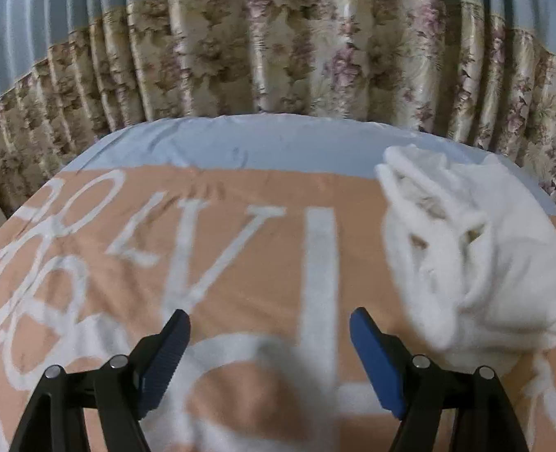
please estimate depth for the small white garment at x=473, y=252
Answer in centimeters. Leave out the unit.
11.3
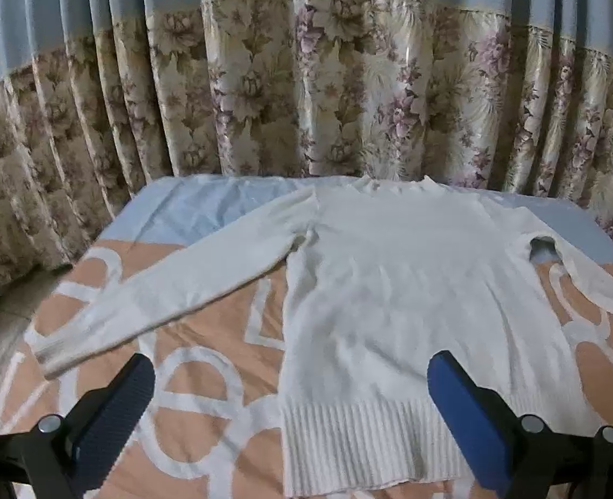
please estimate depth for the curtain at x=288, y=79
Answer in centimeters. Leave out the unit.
79.3
